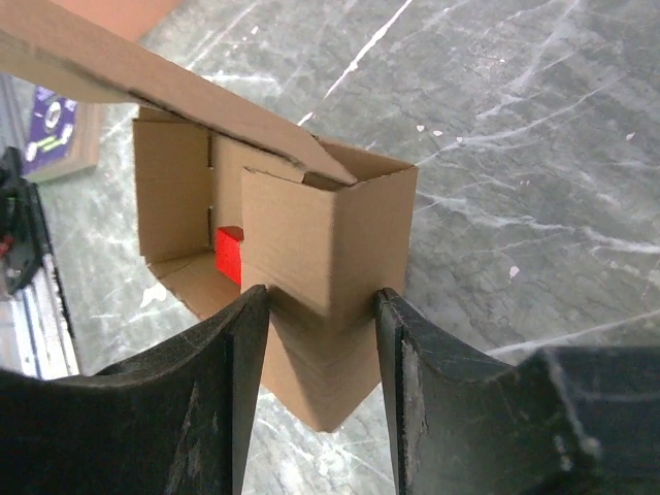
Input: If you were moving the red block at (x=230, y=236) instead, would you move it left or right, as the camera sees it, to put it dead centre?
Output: right
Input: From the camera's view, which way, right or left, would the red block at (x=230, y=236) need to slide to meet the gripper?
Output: right
